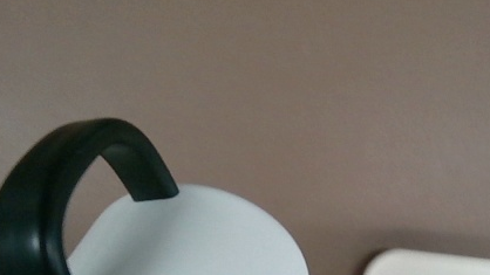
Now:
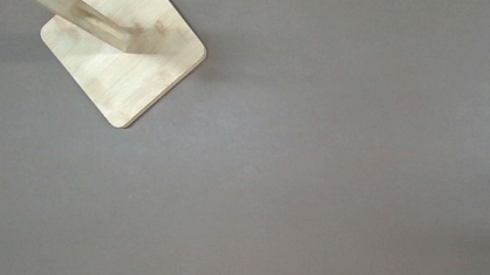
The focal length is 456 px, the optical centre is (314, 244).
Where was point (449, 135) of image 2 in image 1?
[209, 180]
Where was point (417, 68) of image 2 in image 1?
[161, 75]
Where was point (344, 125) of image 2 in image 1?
hidden
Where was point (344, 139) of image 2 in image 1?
hidden
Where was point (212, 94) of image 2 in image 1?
out of view
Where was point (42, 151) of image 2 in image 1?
out of view
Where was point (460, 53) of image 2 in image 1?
[226, 60]
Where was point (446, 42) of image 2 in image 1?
[205, 42]
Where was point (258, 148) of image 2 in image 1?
out of view
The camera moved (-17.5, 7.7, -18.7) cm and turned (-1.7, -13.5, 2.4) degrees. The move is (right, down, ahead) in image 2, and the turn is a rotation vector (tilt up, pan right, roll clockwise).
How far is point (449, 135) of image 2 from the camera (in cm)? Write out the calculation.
Same point in image 1: (209, 180)
Lens distortion: small
Without the rotation = (209, 180) rotated by (1.7, 13.5, -2.4) degrees = (315, 170)
Shift in x = 315 - 449 = -134 px
Pixels from centre = 315 - 314 = 1 px
Depth = (focal length × move right - pixels from centre × move ahead) / shift = (456 × (-17.5) - 1 × (-18.7)) / (-134) = (-7980 - (-18.7)) / (-134) = -7961.3 / (-134) = 59.4 cm
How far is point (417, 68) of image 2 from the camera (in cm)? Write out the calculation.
Same point in image 1: (161, 75)
Lens distortion: small
Without the rotation = (161, 75) rotated by (1.7, 13.5, -2.4) degrees = (266, 72)
Shift in x = 266 - 417 = -151 px
Pixels from centre = 266 - 314 = -48 px
Depth = (focal length × move right - pixels from centre × move ahead) / shift = (456 × (-17.5) - (-48) × (-18.7)) / (-151) = (-7980 - 897.6) / (-151) = -8877.6 / (-151) = 58.8 cm
